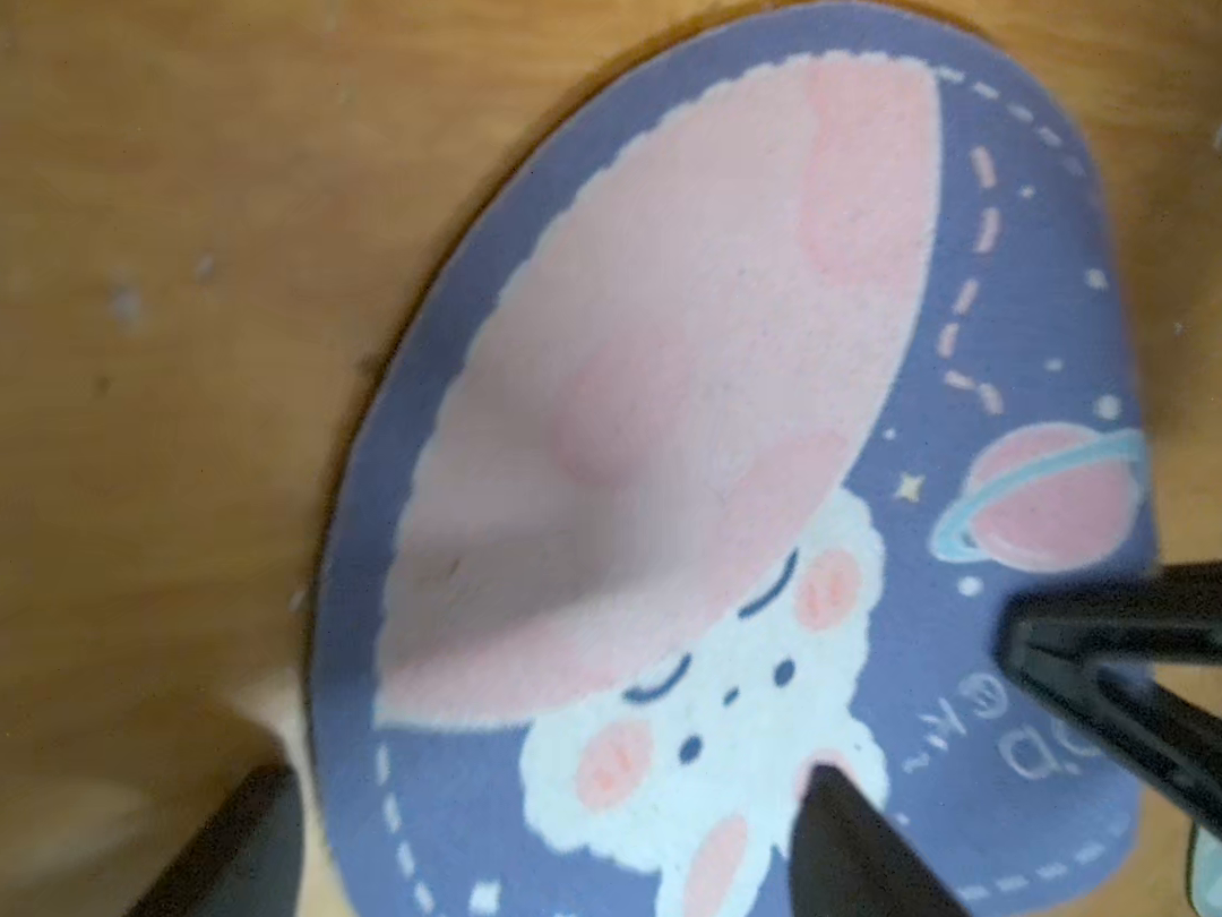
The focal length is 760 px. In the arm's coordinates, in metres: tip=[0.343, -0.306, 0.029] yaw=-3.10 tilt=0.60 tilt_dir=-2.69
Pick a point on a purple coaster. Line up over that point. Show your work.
Purple coaster: at (748, 426)
Going straight down, the gripper lands at: (471, 742)
Offset right in the image ≈ 0.046 m
Offset up in the image ≈ 0.036 m
Image right, in the arm's axes = (cos(yaw), sin(yaw)) = (cos(-3.10), sin(-3.10)) = (-0.999, -0.042)
Image up, in the arm's axes = (-sin(yaw), cos(yaw)) = (0.042, -0.999)
Move = offset right * image right + offset up * image up = 0.046 * (-0.999, -0.042) + 0.036 * (0.042, -0.999) = (-0.044, -0.038) m
New position = tip + move = (0.343, -0.306) + (-0.044, -0.038) = (0.299, -0.344) m
Distance to move = sqrt((-0.044)^2 + (-0.038)^2) = 0.058 m
Lined up before moving (within 0.02 m)? 0.058 >= 0.02, so no
